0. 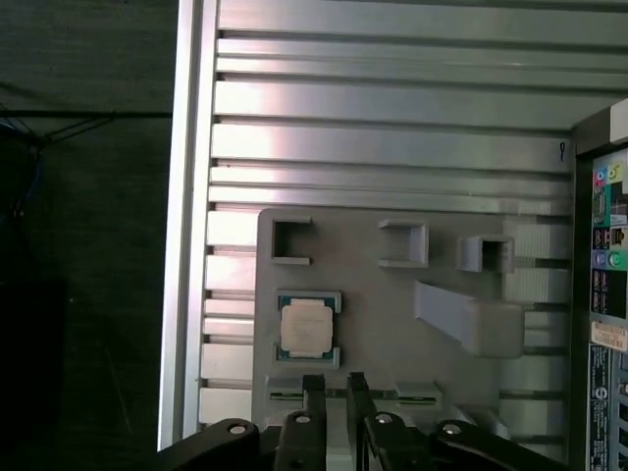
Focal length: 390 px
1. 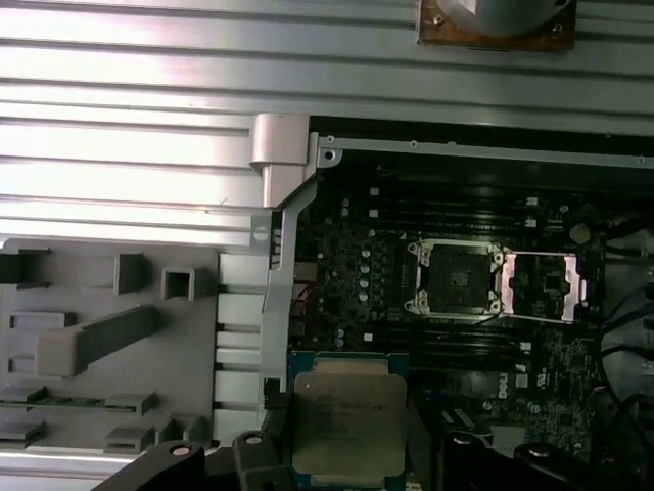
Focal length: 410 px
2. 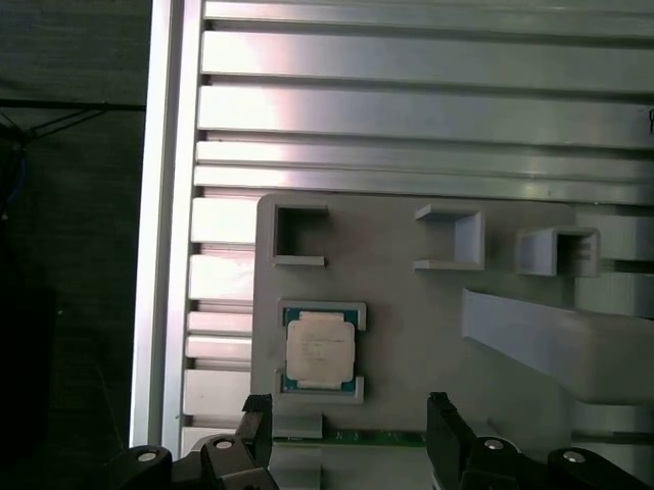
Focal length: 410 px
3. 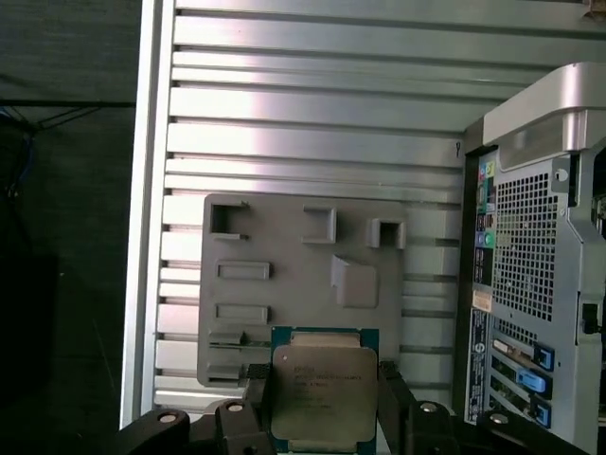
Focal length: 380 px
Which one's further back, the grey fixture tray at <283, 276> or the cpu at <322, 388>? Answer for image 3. grey fixture tray
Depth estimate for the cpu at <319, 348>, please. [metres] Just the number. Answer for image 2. 0.257
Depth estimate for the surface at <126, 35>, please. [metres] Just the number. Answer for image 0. 1.243
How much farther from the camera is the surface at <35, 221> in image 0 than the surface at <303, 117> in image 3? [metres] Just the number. 0.794
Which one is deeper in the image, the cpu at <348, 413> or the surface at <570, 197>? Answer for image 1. surface at <570, 197>
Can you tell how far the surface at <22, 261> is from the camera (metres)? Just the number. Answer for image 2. 1.134
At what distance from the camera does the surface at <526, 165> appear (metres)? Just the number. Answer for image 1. 0.261
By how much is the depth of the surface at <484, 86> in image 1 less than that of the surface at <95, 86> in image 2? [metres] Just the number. 0.751
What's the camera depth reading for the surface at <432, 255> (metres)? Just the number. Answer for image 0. 0.345
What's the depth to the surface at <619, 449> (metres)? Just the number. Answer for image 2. 0.278
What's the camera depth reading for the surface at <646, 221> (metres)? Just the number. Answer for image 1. 0.402
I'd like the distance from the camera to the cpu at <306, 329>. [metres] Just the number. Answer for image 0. 0.327
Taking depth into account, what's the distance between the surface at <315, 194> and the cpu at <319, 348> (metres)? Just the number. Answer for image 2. 0.104
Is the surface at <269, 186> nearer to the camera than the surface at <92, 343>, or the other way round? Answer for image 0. surface at <269, 186>
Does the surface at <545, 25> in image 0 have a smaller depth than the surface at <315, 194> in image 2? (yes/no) No.
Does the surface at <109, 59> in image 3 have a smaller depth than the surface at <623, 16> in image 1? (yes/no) No.
